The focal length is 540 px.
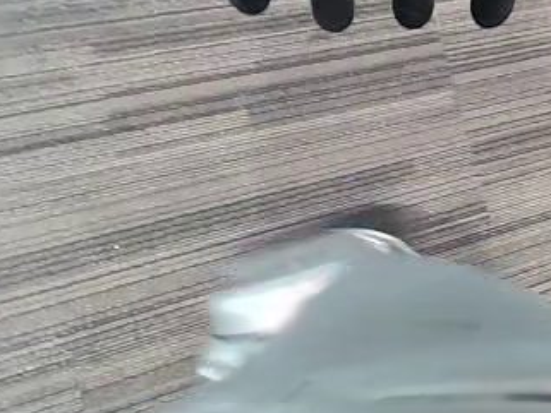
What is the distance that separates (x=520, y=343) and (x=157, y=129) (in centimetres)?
47.7

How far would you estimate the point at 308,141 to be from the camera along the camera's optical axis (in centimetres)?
57.1

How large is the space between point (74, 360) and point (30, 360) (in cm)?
3.6

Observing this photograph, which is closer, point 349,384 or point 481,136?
point 349,384

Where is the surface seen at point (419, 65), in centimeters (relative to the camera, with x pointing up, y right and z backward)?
(16.1, 16.3, -59.0)

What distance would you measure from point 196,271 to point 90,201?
0.117 m

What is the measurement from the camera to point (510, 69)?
601mm

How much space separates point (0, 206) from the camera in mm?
548

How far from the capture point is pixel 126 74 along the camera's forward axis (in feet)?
1.855

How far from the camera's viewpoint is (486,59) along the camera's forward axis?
598 millimetres

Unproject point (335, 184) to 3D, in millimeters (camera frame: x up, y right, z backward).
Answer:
(24, 64, -569)

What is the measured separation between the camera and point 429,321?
0.172 metres

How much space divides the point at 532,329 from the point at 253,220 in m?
0.427

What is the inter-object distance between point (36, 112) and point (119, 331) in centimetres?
21.9

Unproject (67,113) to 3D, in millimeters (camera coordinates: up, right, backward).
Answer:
(89, -191, -559)

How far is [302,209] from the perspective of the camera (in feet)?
1.852

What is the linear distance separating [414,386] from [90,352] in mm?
465

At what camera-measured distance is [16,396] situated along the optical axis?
1.756ft

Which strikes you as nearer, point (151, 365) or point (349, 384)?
point (349, 384)

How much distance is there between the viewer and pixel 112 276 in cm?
54.8
